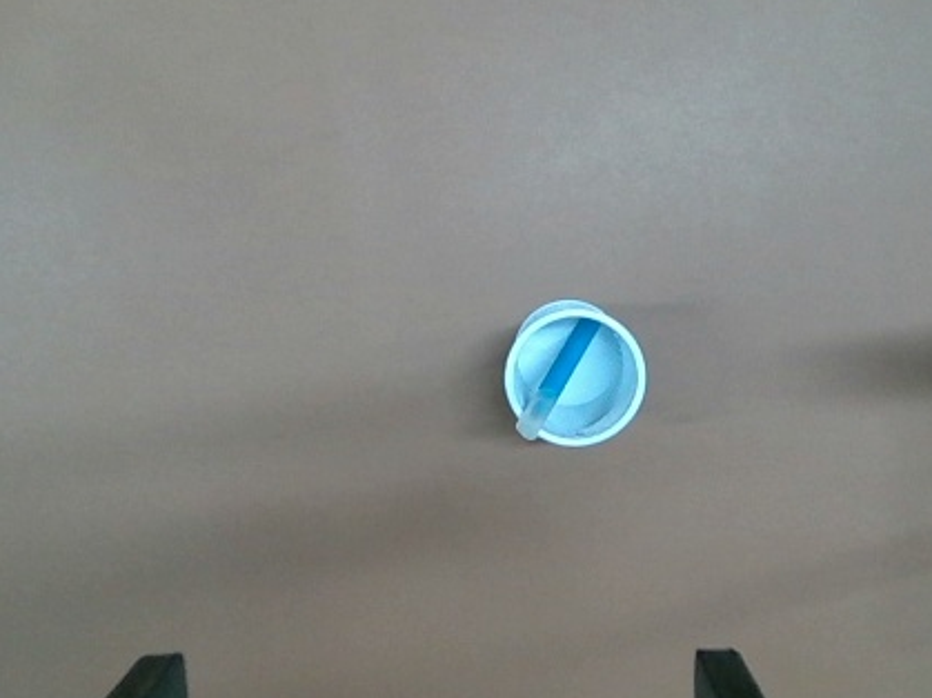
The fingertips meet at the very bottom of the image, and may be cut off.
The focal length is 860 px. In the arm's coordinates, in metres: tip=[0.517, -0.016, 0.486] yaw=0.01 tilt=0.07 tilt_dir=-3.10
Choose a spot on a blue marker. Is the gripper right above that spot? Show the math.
Blue marker: at (534, 414)
Going straight down, the gripper lands at: (521, 360)
Offset right in the picture ≈ 0.011 m
Offset up in the picture ≈ -0.029 m
Picture right, in the arm's axes = (cos(yaw), sin(yaw)) = (cos(0.01), sin(0.01)) = (1.000, 0.010)
Picture up, in the arm's axes = (-sin(yaw), cos(yaw)) = (-0.010, 1.000)
Move = offset right × picture right + offset up × picture up = 0.011 × (1.000, 0.010) + (-0.029) × (-0.010, 1.000) = (0.011, -0.029) m
New position = tip + move = (0.517, -0.016) + (0.011, -0.029) = (0.528, -0.045) m
Length of the move = √(0.011² + (-0.029)²) = 0.031 m
Lined up (within 0.02 m)? 0.031 ≥ 0.02, so no
